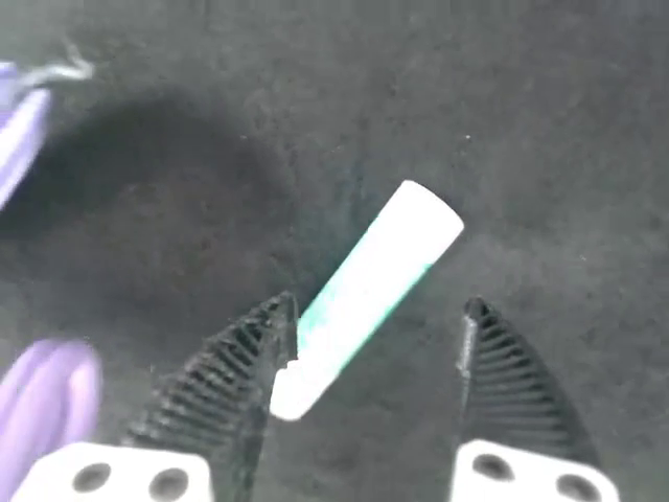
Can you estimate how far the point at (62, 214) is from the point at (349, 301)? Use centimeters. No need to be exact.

~11 cm

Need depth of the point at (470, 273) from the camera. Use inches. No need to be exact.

~6 in

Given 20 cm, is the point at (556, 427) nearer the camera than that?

yep

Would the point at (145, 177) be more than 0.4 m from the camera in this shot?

nope

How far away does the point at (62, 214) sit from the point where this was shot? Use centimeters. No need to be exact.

~17 cm

